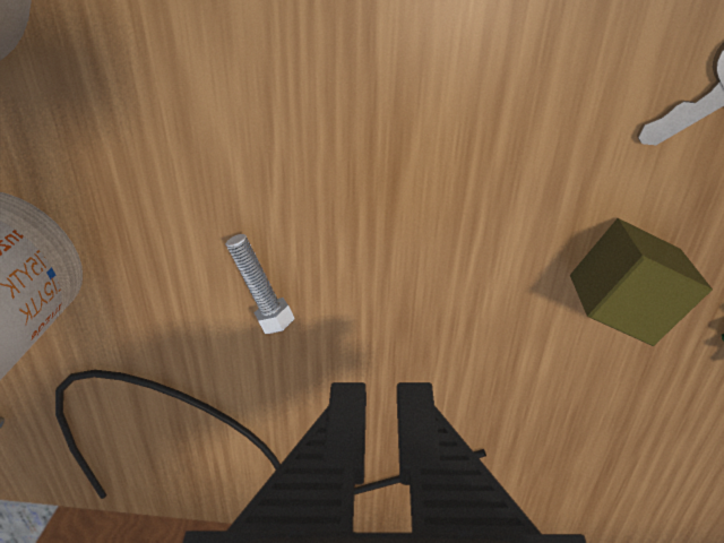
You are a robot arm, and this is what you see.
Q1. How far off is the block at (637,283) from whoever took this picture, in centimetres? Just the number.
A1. 16.2

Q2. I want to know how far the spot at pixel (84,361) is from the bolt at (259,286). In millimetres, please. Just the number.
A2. 101

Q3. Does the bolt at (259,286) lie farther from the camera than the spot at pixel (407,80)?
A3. Yes

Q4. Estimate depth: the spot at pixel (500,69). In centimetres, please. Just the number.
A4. 15.7

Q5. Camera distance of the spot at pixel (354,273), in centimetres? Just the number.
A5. 20.0

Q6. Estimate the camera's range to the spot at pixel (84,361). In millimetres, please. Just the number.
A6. 239

